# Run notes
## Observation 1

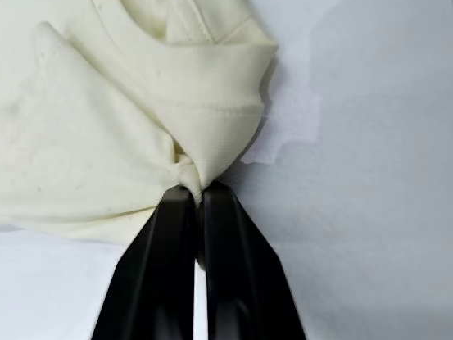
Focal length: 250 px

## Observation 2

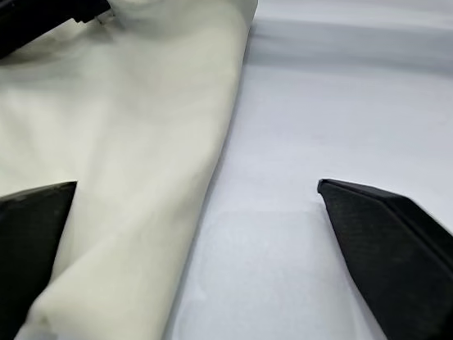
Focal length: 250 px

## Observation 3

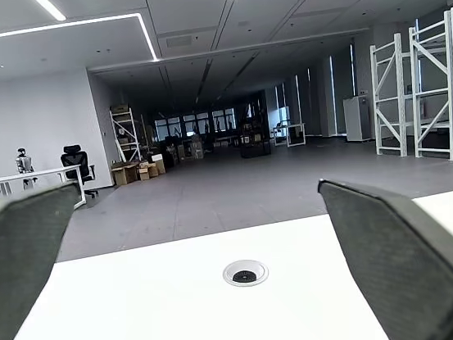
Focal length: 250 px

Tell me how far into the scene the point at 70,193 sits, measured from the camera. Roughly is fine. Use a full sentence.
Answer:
The camera sees the point at 70,193 at a depth of 9 cm.
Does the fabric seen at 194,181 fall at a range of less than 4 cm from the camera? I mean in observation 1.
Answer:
Nope
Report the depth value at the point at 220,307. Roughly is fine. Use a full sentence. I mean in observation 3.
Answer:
The depth of the point at 220,307 is 29 cm.
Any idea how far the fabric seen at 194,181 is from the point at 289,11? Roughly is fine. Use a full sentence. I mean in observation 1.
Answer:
The vector from the fabric seen at 194,181 to the point at 289,11 has a length of 7 cm.
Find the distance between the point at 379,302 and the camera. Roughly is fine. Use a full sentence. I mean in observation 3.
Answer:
The distance between the camera and the point at 379,302 comes out to 7 cm.
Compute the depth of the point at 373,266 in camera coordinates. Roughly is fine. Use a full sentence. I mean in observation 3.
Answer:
As far as I can tell, the point at 373,266 is 7 cm from the camera.
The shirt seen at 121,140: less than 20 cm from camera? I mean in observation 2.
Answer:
Yep
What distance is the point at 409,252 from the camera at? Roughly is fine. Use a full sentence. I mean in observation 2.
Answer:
From the lens, the point at 409,252 is about 6 cm away.
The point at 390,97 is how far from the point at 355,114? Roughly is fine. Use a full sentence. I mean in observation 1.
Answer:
The distance separating the point at 355,114 and the point at 390,97 is roughly 1 cm.
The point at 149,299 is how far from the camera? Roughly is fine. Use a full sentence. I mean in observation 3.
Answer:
The camera sees the point at 149,299 at a depth of 32 cm.
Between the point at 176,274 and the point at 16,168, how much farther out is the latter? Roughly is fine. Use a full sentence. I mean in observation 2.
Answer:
Measured from the camera, the point at 16,168 sits behind the point at 176,274 by 2 cm.
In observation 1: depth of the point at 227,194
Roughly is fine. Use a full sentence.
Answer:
The estimated depth of the point at 227,194 from the camera is 7 cm.
